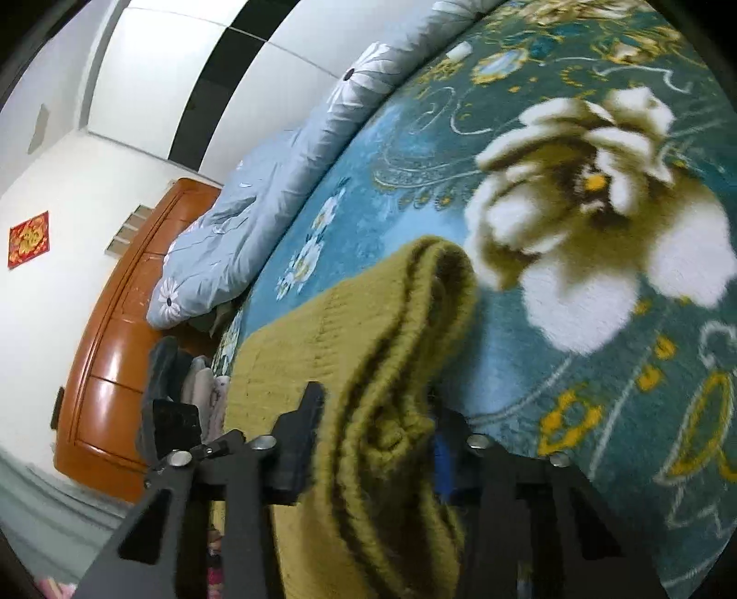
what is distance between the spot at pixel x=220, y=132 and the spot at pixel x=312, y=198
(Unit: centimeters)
159.5 cm

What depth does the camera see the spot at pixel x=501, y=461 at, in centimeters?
6.5 cm

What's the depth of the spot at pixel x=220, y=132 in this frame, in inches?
55.5 in

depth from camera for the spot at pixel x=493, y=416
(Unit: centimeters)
10.6 cm

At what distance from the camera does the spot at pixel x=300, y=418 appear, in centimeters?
9.3 cm

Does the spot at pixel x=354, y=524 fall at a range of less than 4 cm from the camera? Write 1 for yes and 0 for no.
0

